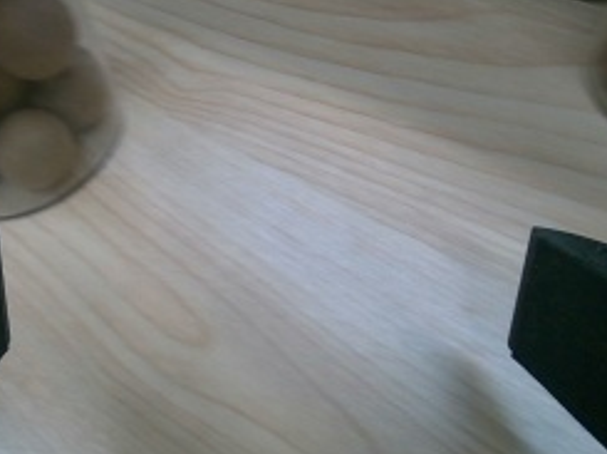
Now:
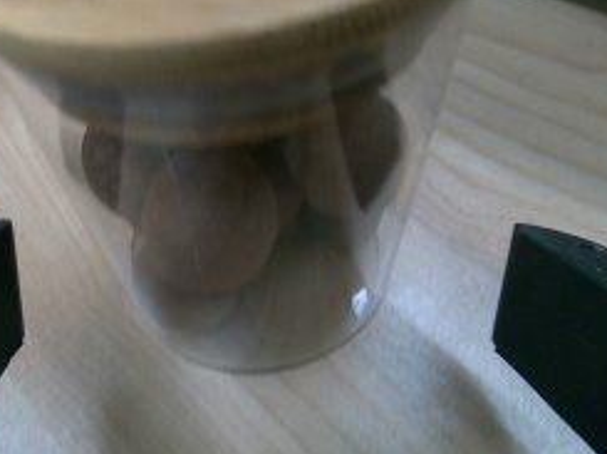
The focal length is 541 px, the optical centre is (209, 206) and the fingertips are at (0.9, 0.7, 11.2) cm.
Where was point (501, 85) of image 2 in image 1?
out of view
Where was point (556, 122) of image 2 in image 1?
[260, 17]
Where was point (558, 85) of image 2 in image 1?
out of view
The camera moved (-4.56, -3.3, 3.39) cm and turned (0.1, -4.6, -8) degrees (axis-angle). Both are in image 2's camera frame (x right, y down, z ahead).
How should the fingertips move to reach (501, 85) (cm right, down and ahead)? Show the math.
Same point in image 1: out of view, so can't triangulate
Depth ~ 13.5 cm
Right of the camera = (x - centre x) * depth / focal length = (501 - 209) * 13.5 / 541 = 7.3 cm
Down from the camera = (y - centre y) * depth / focal length = (85 - 206) * 13.5 / 541 = -3.0 cm
Offset = (right, down, depth) - fingertips = (7.3, -3.0, 13.5) - (0.9, 0.7, 11.2) = (6.4, -3.7, 2.3) cm
Between the fingers? no
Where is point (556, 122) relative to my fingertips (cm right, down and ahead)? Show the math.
Same point in image 1: (260, 17)
Lens distortion: small
Corrected for the turn = (260, 17) rotated by (-0.1, 4.6, 8) degrees = (330, 28)
Disparity in x = 330 - 556 = -226 px
Pixels from centre = 330 - 209 = 121 px
Depth = (focal length * move right - pixels from centre * move ahead) / disparity = (541 * (-4.56) - 121 * 3.39) / (-226) = (-2466.96 - 410.19) / (-226) = -2877.15 / (-226) = 12.7 cm
Right of the camera = (x - centre x) * depth / focal length = (556 - 209) * 12.7 / 541 = 8.1 cm
Down from the camera = (y - centre y) * depth / focal length = (122 - 206) * 12.7 / 541 = -2.0 cm
Offset = (right, down, depth) - fingertips = (8.1, -2.0, 12.7) - (0.9, 0.7, 11.2) = (7.2, -2.7, 1.5) cm
Between the fingers? no
